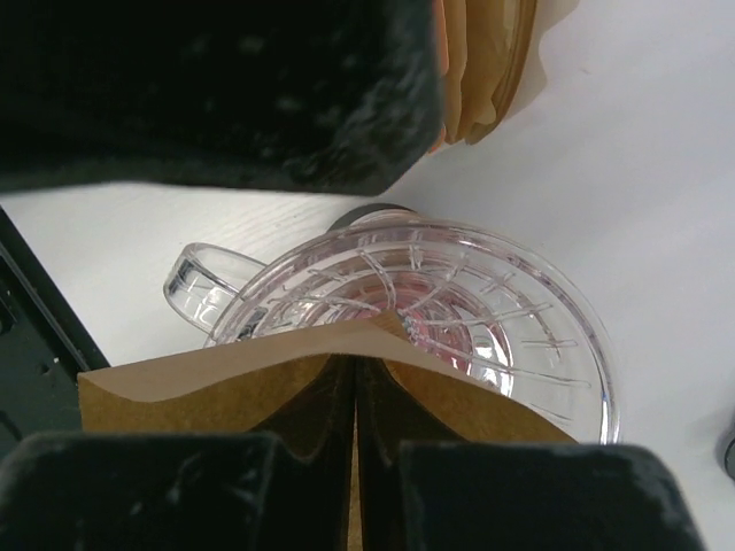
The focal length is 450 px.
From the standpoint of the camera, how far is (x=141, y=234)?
30.4 centimetres

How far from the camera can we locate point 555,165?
29.6 cm

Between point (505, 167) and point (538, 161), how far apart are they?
0.021m

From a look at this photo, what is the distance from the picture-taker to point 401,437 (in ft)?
0.226

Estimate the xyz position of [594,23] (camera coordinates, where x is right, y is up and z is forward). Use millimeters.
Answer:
(141, 159, 276)

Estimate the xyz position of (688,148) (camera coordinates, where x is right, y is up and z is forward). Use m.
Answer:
(0.212, 0.086, 0.293)

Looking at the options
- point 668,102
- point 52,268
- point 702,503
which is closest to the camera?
point 668,102

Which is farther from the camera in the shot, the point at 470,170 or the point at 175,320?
the point at 175,320

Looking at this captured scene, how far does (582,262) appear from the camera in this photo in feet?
1.018

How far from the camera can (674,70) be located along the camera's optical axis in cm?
28.3

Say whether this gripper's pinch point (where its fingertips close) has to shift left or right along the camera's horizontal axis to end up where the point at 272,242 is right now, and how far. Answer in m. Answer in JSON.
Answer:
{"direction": "left", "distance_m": 0.060}

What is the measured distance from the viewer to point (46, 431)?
0.332 meters

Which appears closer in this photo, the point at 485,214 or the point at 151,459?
the point at 151,459

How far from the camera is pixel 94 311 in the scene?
1.034 ft

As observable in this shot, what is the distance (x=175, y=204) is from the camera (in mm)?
300

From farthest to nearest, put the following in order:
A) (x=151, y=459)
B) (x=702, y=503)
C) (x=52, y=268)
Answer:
(x=702, y=503), (x=52, y=268), (x=151, y=459)

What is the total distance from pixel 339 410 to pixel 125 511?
0.057 metres

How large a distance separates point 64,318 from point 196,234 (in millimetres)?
117

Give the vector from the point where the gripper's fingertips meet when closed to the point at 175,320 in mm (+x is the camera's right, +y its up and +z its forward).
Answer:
(-133, -9, 169)

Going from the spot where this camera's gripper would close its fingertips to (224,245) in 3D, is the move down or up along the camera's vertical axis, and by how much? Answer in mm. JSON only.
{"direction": "up", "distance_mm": 43}

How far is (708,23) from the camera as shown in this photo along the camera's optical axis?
0.277 m

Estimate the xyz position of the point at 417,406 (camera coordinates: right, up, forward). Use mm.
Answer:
(9, -24, 84)

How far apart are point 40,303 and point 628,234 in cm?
41.4

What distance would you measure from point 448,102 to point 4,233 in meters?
0.306

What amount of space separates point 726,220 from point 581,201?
10.3cm

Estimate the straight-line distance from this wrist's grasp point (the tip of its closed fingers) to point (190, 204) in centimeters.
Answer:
20.2

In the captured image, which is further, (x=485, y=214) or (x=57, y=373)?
(x=57, y=373)
